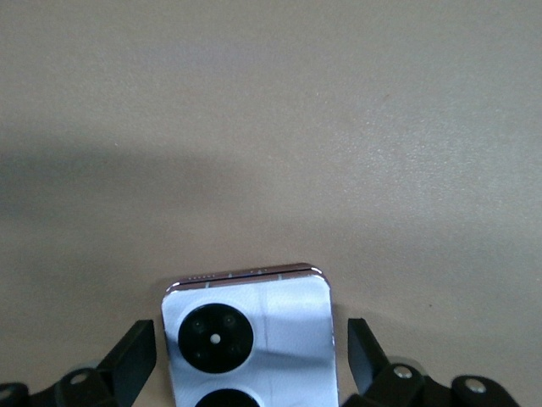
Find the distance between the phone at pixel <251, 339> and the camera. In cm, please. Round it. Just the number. 14
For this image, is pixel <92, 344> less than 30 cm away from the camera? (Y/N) Y
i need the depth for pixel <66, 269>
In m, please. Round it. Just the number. 0.15
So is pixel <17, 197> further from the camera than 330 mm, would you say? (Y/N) N
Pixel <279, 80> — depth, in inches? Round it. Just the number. 6
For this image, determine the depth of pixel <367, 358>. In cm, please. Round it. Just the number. 12
